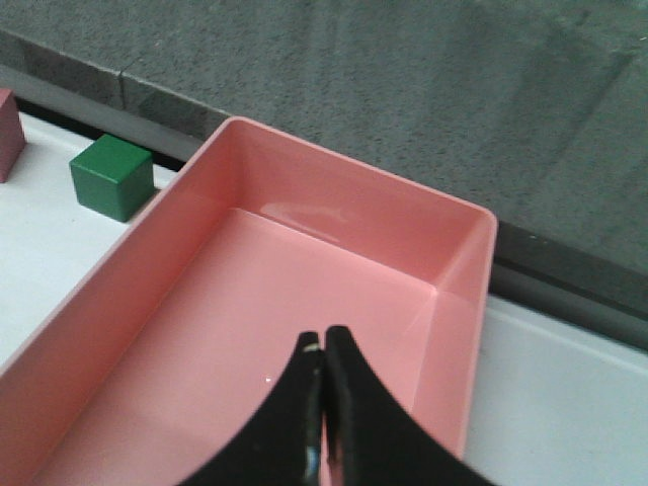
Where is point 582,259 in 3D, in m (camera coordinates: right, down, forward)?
(0.209, 0.022, 0.410)

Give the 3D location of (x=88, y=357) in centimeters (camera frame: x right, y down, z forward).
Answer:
(-15.1, 7.9, 31.5)

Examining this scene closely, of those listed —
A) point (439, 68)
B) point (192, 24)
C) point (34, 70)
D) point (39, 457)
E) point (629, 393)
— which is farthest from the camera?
point (439, 68)

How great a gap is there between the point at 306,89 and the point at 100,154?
0.197m

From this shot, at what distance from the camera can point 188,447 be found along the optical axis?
0.327 m

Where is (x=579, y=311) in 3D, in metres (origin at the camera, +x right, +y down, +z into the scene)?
(0.231, 0.072, 0.459)

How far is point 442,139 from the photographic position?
1.558 feet

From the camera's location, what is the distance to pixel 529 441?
386 millimetres

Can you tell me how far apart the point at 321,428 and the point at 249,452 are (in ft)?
0.054

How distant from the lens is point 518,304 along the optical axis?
0.478 m

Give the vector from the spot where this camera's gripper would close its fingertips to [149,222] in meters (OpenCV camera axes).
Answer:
(-0.121, -0.039, 0.217)

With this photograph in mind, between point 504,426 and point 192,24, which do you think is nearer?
point 504,426

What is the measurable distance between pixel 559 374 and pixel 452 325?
0.130 m

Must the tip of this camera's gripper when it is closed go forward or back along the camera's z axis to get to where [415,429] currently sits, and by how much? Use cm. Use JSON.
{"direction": "back", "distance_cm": 4.3}

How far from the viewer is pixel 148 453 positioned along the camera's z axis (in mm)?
320

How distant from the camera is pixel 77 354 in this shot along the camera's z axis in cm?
30.0

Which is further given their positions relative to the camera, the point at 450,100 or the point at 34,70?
the point at 450,100

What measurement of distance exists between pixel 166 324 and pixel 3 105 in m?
0.250

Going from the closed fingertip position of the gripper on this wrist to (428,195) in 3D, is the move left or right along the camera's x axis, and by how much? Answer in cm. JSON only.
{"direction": "right", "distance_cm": 8.1}

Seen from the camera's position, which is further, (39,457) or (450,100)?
(450,100)

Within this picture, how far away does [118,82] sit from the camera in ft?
1.455

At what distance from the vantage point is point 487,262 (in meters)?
0.368

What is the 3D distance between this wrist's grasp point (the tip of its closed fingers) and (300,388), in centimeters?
3.2

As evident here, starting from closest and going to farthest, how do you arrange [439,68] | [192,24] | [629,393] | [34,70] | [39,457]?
[39,457] → [629,393] → [34,70] → [192,24] → [439,68]

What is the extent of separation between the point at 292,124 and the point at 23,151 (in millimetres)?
270

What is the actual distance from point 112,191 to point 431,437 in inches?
16.20

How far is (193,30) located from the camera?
51.4cm
